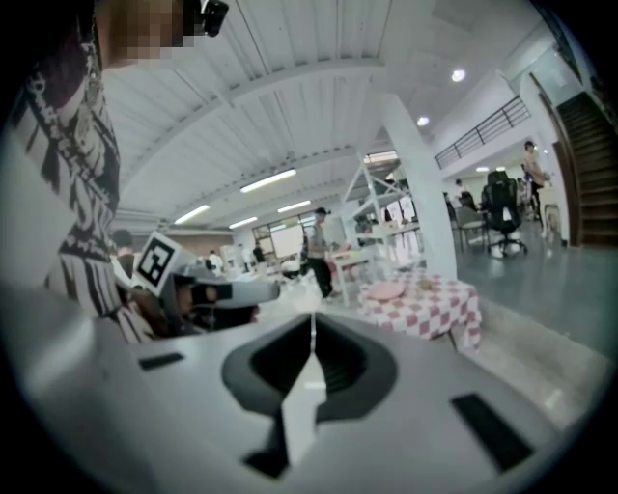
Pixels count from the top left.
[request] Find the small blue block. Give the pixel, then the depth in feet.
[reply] Not found
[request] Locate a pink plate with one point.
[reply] (387, 291)
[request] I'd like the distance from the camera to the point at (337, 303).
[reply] About 7.7 ft
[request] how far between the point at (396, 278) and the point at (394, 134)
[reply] About 5.1 ft
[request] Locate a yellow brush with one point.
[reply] Yellow brush not visible
